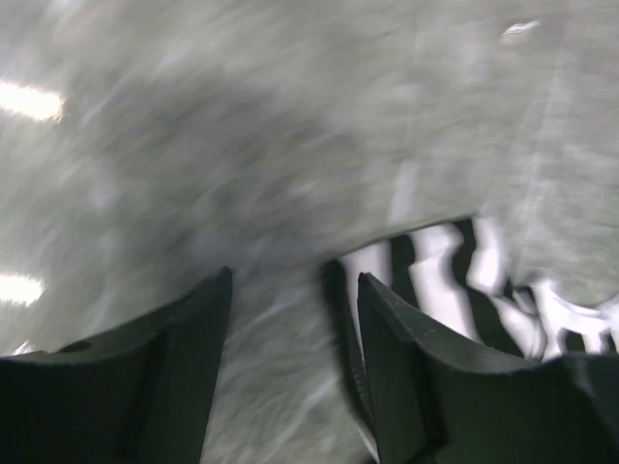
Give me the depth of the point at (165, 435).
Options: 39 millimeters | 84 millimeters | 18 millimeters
84 millimeters

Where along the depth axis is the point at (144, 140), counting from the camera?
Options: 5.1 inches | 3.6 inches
5.1 inches

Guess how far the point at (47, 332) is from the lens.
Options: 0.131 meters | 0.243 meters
0.131 meters

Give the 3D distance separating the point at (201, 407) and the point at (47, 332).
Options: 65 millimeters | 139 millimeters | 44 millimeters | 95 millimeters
65 millimeters

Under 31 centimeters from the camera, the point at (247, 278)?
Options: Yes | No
Yes

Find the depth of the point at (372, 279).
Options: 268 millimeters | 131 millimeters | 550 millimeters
131 millimeters

